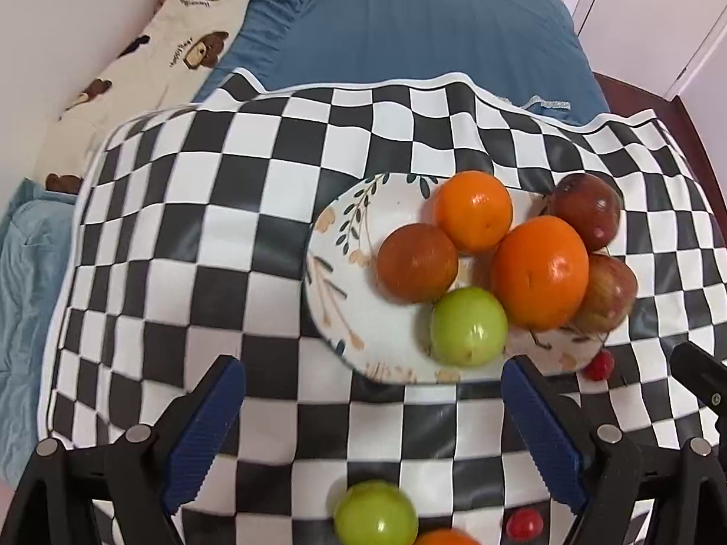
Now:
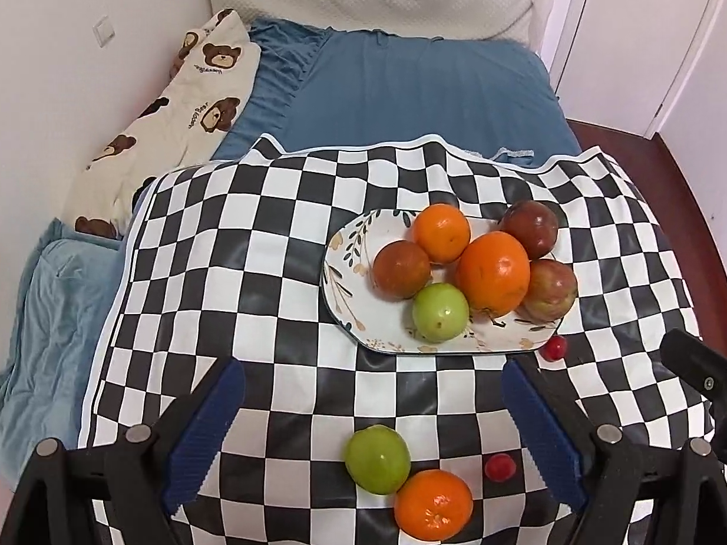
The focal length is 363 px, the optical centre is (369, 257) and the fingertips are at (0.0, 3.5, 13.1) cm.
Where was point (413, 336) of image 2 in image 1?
[428, 355]
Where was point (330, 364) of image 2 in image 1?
[315, 397]
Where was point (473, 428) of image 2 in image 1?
[496, 475]
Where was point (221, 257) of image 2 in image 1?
[168, 244]
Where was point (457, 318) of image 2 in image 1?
[493, 342]
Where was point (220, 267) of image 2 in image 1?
[166, 260]
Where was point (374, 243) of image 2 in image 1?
[380, 221]
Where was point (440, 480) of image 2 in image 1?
out of view
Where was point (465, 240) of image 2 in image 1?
[505, 224]
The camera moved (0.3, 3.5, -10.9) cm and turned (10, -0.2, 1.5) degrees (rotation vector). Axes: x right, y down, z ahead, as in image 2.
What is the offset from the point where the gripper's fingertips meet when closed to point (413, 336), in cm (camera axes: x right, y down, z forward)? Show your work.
Same point in image 1: (428, 355)
Lens distortion: small
Corrected for the turn = (428, 355) rotated by (-10, 0.2, -1.5) degrees = (437, 425)
Shift in y = 425 - 336 = 89 px
Pixels from centre = 425 - 257 = 168 px
Depth = (focal length · move down - pixels from centre · move ahead) / shift = (363 · 3.5 - 168 · (-10.9)) / 89 = (1270.5 - (-1831.2)) / 89 = 3101.7 / 89 = 34.9 cm
Right of the camera ≈ 4.3 cm
Down from the camera ≈ 7.7 cm
From the fingertips = (right, down, depth) - fingertips = (4.3, 7.7, 34.9) - (0.0, 3.5, 13.1) = (4.3, 4.2, 21.8) cm
If I closed now, would that point be between the fingertips? no
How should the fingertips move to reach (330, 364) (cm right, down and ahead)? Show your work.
Same point in image 1: (315, 397)
Lens distortion: small
Corrected for the turn = (315, 397) rotated by (-10, 0.2, -1.5) degrees = (316, 477)
Shift in y = 477 - 364 = 113 px
Pixels from centre = 477 - 257 = 220 px
Depth = (focal length · move down - pixels from centre · move ahead) / shift = (363 · 3.5 - 220 · (-10.9)) / 113 = (1270.5 - (-2398)) / 113 = 3668.5 / 113 = 32.5 cm
Right of the camera ≈ -3.7 cm
Down from the camera ≈ 9.9 cm
From the fingertips = (right, down, depth) - fingertips = (-3.7, 9.9, 32.5) - (0.0, 3.5, 13.1) = (-3.7, 6.4, 19.4) cm
If I closed now, would that point be between the fingertips? no
